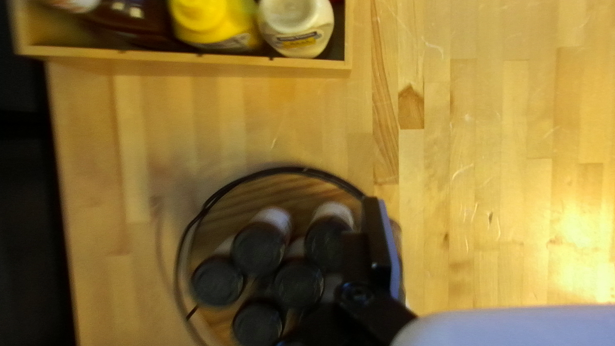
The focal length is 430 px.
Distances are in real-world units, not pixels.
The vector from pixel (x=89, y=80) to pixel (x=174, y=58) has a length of 6.4 in.
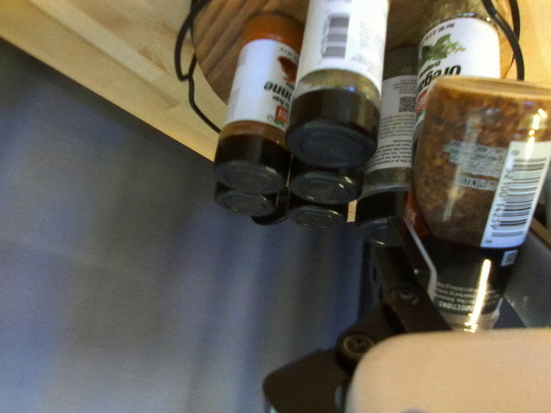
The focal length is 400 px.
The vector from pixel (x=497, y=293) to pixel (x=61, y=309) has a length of 21.4 in.
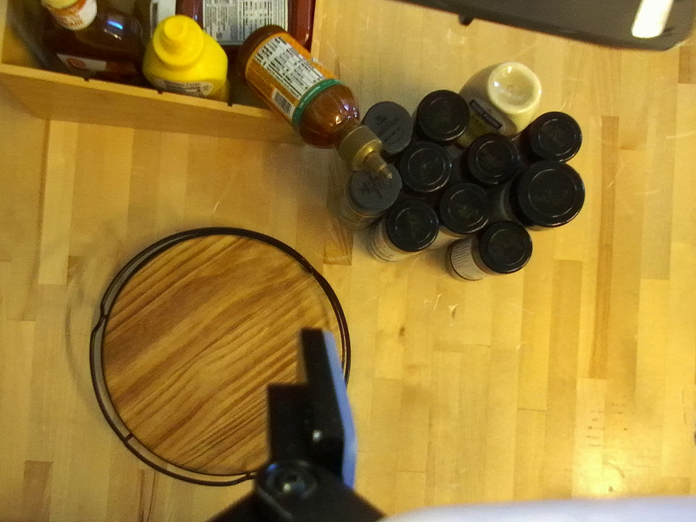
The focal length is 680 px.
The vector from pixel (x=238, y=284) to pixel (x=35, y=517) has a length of 12.1 in.
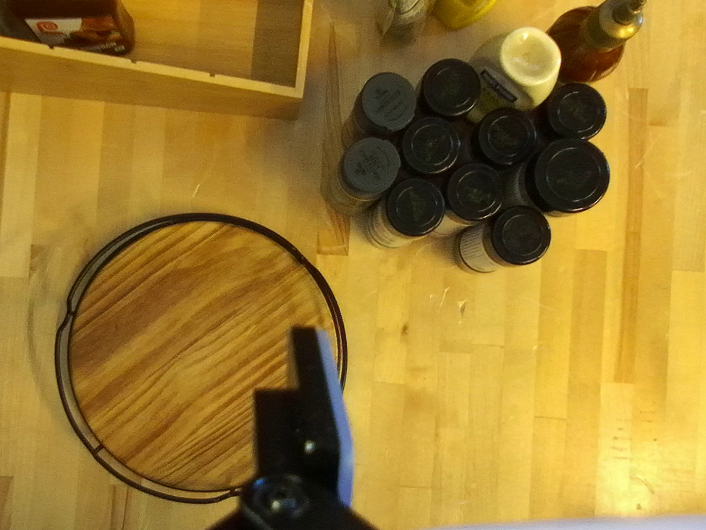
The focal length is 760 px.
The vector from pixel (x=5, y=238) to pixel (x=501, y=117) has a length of 16.7 in.
